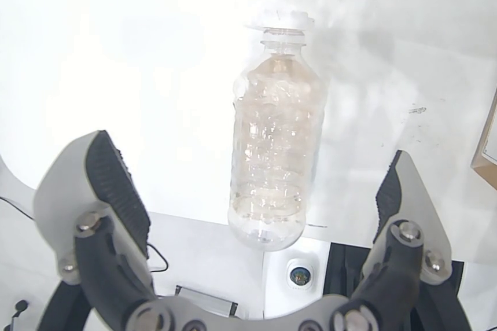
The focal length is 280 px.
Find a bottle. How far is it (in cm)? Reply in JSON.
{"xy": [280, 97], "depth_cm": 18.1}
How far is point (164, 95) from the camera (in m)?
0.25
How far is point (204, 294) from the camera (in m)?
1.23
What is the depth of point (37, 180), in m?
0.32
